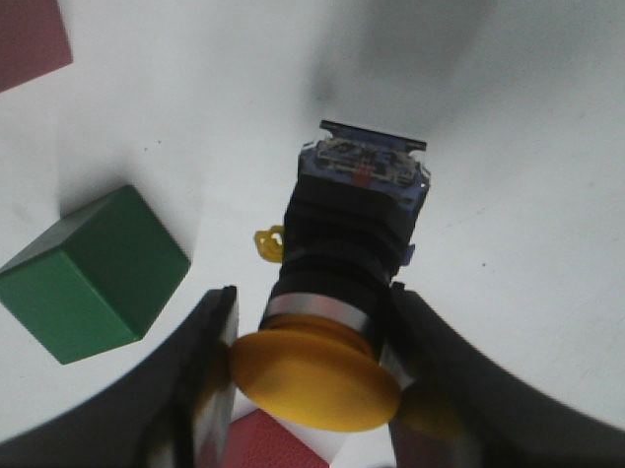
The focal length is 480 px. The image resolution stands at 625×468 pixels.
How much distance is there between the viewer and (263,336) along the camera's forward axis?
9.6 centimetres

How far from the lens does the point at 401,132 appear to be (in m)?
0.165

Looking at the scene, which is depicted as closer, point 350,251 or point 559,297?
point 350,251

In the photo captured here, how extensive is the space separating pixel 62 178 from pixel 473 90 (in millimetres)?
165

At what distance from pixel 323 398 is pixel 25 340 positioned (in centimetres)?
23.9

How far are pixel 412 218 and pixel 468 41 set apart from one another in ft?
0.210

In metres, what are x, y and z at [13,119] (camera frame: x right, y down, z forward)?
(-0.118, -0.045, 0.192)

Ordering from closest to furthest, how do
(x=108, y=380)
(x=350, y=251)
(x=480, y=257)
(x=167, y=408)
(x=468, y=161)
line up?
(x=167, y=408)
(x=350, y=251)
(x=468, y=161)
(x=480, y=257)
(x=108, y=380)

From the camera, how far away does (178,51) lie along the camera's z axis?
0.164 m

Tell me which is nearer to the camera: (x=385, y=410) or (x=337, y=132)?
(x=385, y=410)

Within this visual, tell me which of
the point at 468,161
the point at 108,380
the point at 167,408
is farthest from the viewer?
the point at 108,380

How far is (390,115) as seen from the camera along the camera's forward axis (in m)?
0.163

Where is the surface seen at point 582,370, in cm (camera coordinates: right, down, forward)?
(11.4, 5.8, 21.0)

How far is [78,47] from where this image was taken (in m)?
0.170

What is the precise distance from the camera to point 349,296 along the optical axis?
103 mm

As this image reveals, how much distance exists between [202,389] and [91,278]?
0.389 ft

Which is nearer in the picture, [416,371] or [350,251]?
[416,371]

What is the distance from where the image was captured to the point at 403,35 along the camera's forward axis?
14.8cm

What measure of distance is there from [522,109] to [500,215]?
4.0 centimetres

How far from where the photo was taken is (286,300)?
105 millimetres

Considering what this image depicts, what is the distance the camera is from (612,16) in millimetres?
135

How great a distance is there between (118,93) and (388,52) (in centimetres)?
9.9

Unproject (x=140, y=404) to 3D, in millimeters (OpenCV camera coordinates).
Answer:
(-23, 23, 67)
